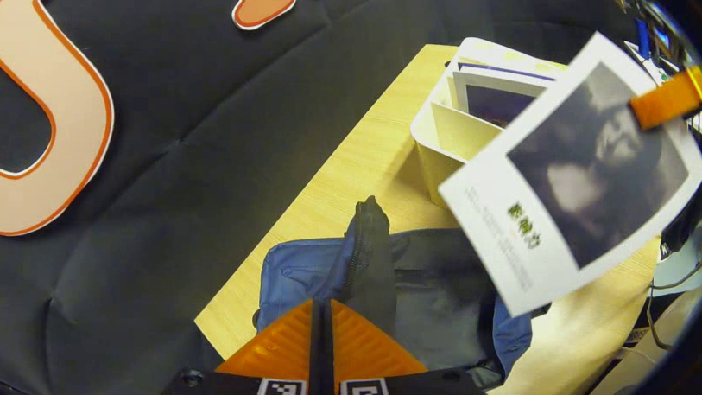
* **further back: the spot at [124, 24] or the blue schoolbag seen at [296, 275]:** blue schoolbag seen at [296, 275]
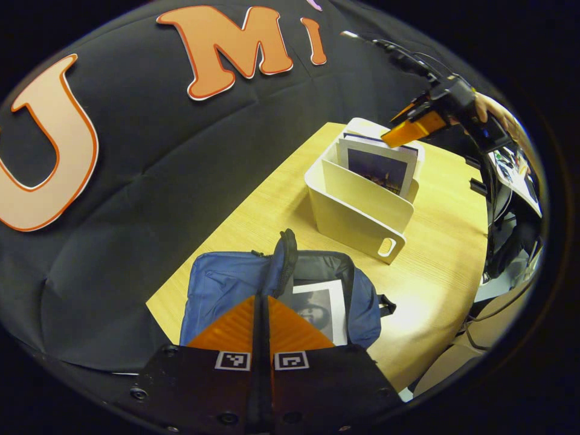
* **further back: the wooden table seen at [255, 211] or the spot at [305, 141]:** spot at [305, 141]
